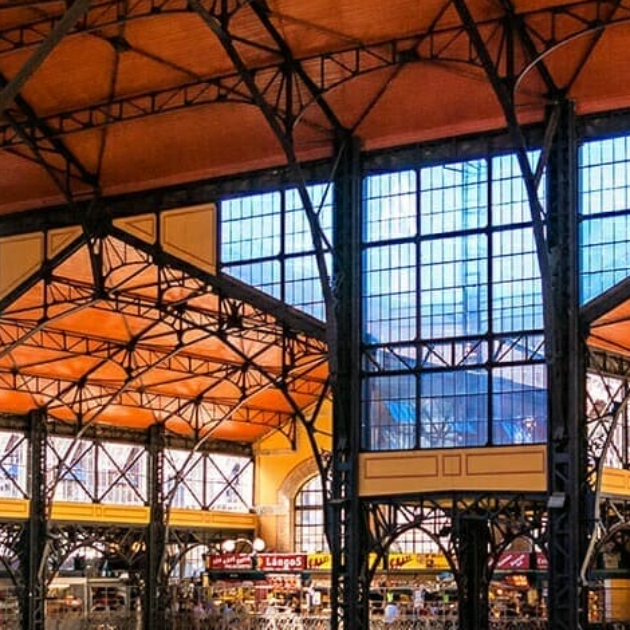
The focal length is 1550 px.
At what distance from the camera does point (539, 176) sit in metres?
31.8

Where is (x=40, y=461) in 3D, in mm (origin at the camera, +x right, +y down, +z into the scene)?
(-9216, 4949, 52448)

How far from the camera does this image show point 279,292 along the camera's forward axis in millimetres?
35863

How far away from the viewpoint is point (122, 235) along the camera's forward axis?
38.3m

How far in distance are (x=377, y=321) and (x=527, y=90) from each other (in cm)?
611

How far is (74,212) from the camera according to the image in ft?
127

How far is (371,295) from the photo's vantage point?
3439 centimetres

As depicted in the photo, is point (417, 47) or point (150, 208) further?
point (150, 208)

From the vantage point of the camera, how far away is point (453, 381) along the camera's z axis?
33.0m

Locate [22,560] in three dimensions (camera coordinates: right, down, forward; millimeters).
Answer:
(-9680, 8140, 51402)

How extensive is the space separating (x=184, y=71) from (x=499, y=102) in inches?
286

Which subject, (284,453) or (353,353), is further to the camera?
(284,453)

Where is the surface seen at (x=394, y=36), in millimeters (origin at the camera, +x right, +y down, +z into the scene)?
(1658, -5751, 32294)

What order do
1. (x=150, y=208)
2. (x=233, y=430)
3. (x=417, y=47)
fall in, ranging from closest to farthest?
(x=417, y=47) → (x=150, y=208) → (x=233, y=430)

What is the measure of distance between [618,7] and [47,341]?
2272 cm

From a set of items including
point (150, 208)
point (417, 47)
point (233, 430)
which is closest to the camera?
point (417, 47)

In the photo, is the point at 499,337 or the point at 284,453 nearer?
the point at 499,337

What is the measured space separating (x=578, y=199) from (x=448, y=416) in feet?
17.7

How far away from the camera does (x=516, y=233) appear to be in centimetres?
3244

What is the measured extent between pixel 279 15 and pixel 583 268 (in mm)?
8012

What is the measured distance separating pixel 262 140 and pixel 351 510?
351 inches

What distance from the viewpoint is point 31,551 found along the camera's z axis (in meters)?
51.1

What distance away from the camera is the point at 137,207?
3811cm
